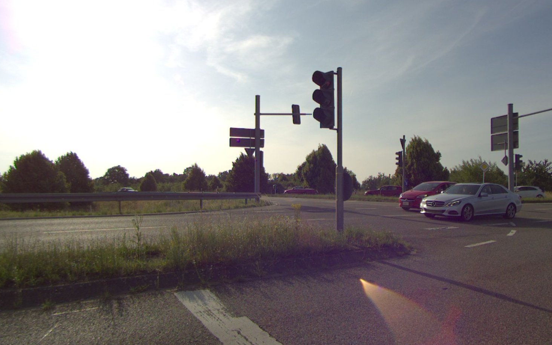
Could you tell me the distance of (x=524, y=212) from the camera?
655 inches

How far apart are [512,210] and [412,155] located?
32269mm

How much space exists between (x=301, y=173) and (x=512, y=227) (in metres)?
45.4

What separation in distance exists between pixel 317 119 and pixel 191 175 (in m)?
70.5

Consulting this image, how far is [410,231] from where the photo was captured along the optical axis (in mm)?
10094

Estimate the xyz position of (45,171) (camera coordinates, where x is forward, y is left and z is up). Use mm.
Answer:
(38050, 23887, 142)

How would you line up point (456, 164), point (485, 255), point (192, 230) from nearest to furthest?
point (192, 230) < point (485, 255) < point (456, 164)

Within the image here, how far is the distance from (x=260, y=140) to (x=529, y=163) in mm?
64959

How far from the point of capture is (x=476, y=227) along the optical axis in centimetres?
1124

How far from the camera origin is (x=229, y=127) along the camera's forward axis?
84.5 feet

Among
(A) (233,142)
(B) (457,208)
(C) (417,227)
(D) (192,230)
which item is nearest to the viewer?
(D) (192,230)

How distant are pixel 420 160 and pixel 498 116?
628 inches

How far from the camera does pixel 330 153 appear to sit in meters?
57.4

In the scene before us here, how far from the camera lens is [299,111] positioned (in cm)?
2721

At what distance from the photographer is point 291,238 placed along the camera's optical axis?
688cm

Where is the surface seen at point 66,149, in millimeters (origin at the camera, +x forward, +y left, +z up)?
(55338, 31564, 3315)

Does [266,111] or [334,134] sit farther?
[266,111]

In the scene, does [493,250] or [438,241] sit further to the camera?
[438,241]

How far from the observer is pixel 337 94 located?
792 centimetres

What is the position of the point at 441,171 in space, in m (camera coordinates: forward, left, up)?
(46.50, -20.85, 0.15)

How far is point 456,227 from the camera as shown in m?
11.1

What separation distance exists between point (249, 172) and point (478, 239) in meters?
56.4
